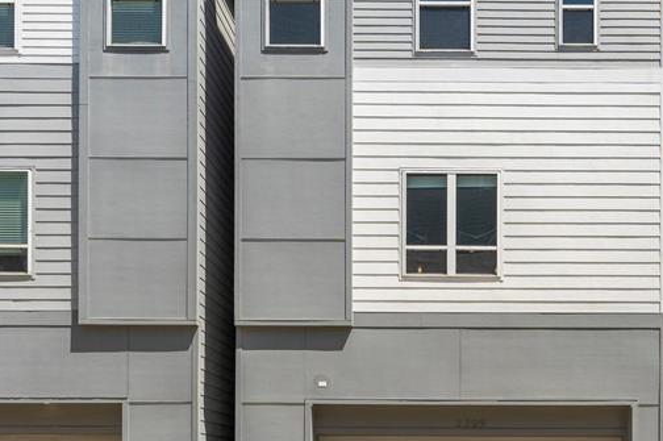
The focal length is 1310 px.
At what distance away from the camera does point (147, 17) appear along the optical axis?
1722cm

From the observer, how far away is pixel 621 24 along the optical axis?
17.0 meters

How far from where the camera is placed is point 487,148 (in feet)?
55.8

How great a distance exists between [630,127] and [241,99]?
5045 mm

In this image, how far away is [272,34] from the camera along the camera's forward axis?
678 inches

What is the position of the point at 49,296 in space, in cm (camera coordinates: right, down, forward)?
(-355, 97, 1708)

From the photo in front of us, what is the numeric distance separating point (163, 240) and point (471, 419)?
181 inches

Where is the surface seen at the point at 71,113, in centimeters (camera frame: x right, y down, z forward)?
(-331, -137, 1729)

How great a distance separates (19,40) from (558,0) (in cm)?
701

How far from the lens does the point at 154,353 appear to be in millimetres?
16836

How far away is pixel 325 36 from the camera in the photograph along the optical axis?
1713 centimetres

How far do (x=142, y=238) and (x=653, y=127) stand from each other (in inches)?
264

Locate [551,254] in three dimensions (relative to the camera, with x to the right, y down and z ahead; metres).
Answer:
(2.83, 0.44, 16.75)

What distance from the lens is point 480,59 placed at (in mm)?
17106

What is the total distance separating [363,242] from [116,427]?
3.96 meters

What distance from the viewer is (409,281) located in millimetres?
16869

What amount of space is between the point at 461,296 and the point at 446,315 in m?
0.30

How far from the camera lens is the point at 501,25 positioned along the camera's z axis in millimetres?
17128
